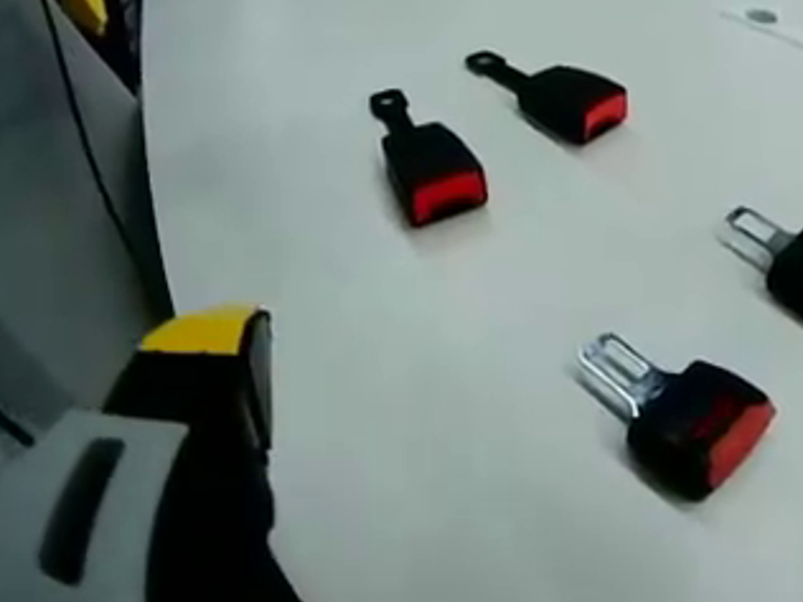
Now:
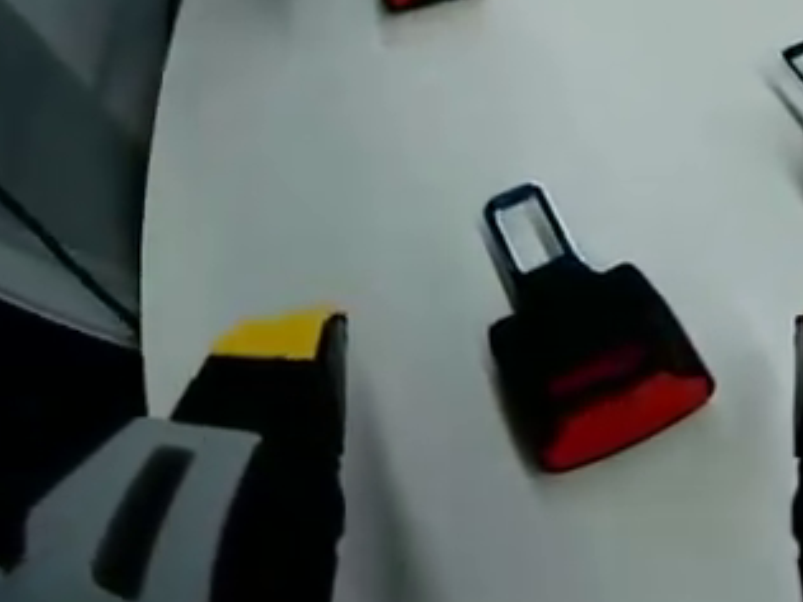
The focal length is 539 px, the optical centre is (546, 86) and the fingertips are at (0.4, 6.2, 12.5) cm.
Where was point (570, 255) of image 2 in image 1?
[653, 367]
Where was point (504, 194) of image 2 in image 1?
[593, 343]
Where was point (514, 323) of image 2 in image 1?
[649, 408]
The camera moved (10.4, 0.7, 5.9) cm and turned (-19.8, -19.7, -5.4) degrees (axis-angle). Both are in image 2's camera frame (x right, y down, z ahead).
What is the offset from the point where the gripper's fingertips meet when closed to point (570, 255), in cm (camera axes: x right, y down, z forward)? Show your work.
In image 1: (653, 367)
Lens distortion: significant, but it mostly cancels in the depth
Without the rotation = (653, 367) rotated by (19.8, 19.7, 5.4) degrees = (823, 195)
Shift in x = 823 - 570 = 253 px
Pixels from centre = 823 - 546 = 277 px
Depth = (focal length * move right - pixels from centre * move ahead) / shift = (539 * 10.4 - 277 * 5.9) / 253 = (5605.6 - 1634.3) / 253 = 3971.3 / 253 = 15.7 cm
Right of the camera ~ 0.7 cm
Down from the camera ~ 5.1 cm
From the fingertips = (right, down, depth) - fingertips = (0.7, 5.1, 15.7) - (0.4, 6.2, 12.5) = (0.3, -1.1, 3.2) cm
Between the fingers? no
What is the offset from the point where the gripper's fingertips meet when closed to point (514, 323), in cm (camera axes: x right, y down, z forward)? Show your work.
In image 1: (649, 408)
Lens distortion: significant, but it mostly cancels in the depth
Without the rotation = (649, 408) rotated by (19.8, 19.7, 5.4) degrees = (810, 228)
Shift in x = 810 - 514 = 296 px
Pixels from centre = 810 - 546 = 264 px
Depth = (focal length * move right - pixels from centre * move ahead) / shift = (539 * 10.4 - 264 * 5.9) / 296 = (5605.6 - 1557.6) / 296 = 4048 / 296 = 13.7 cm
Right of the camera ~ -0.9 cm
Down from the camera ~ 6.5 cm
From the fingertips = (right, down, depth) - fingertips = (-0.9, 6.5, 13.7) - (0.4, 6.2, 12.5) = (-1.3, 0.3, 1.2) cm
Between the fingers? maybe
